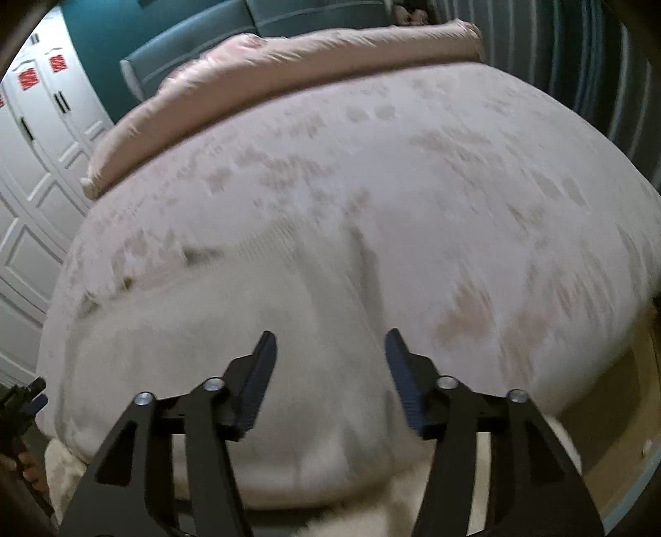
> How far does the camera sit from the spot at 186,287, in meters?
Approx. 0.285 m.
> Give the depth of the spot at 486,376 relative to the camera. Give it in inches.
Approx. 6.5 in.
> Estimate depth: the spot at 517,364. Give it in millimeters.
Approx. 162 mm.
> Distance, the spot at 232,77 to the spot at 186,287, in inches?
Approx. 27.7 in.
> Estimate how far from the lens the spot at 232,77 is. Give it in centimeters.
Approx. 58.1 cm.
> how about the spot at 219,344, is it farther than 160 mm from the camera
Yes.
